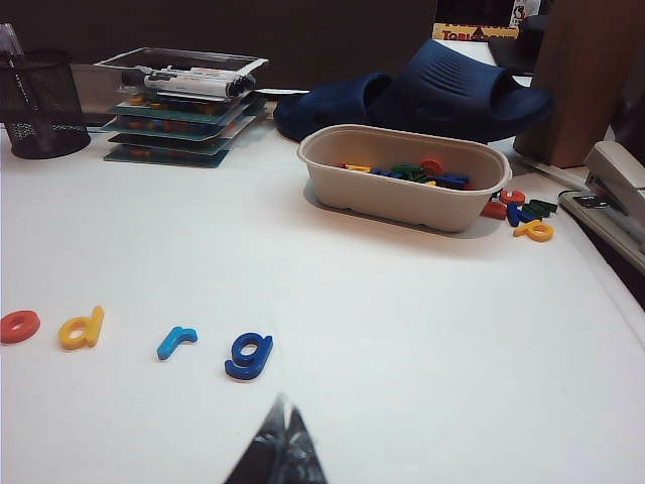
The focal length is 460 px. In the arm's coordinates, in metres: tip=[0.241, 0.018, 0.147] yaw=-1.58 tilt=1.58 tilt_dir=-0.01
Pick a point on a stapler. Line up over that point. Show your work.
Stapler: at (615, 176)
Spot straight below the gripper: below the image
Offset right in the image ≈ 0.245 m
Offset up in the image ≈ 0.300 m
Image right, in the arm's axes = (cos(yaw), sin(yaw)) = (cos(-1.58), sin(-1.58)) = (-0.009, -1.000)
Image up, in the arm's axes = (-sin(yaw), cos(yaw)) = (1.000, -0.009)
Move = offset right × image right + offset up × image up = 0.245 × (-0.009, -1.000) + 0.300 × (1.000, -0.009) = (0.298, -0.248) m
Goal = tip + move = (0.241, 0.018) + (0.298, -0.248) = (0.539, -0.230) m
Length of the move = √(0.298² + (-0.248)²) = 0.388 m
Lined up before moving (within 0.02 m)? 0.388 ≥ 0.02, so no
